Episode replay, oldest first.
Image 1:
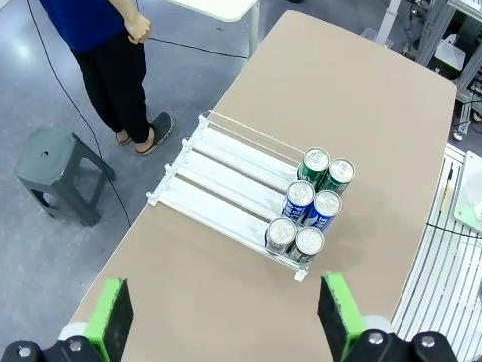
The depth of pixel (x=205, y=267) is 2.4 ft.
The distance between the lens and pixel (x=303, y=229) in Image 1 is 2.1 ft.
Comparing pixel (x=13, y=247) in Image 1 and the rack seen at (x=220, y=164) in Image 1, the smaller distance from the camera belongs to the rack seen at (x=220, y=164) in Image 1.
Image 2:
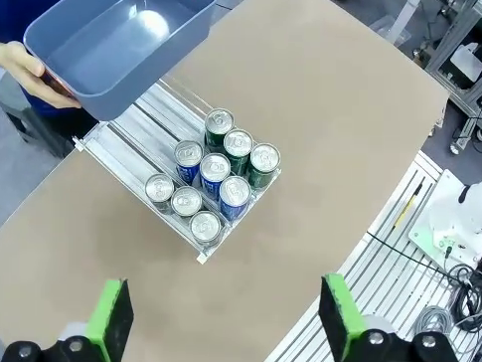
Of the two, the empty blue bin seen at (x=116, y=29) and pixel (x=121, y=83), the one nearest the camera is pixel (x=121, y=83).
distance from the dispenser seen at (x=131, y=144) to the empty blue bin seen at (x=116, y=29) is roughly 0.8 ft
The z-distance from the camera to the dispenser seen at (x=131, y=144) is 2.4 ft.
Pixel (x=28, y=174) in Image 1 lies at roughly 4.3 ft from the camera.
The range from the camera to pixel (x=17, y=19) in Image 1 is 7.6 ft.
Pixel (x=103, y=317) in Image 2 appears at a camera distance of 0.4 ft.
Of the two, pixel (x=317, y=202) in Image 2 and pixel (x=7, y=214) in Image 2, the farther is pixel (x=7, y=214) in Image 2.
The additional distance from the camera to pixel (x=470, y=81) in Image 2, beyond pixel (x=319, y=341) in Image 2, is 3.0 ft.
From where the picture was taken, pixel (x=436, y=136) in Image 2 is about 6.0 ft away.
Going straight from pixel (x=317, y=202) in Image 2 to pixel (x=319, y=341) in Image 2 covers 1.1 ft.
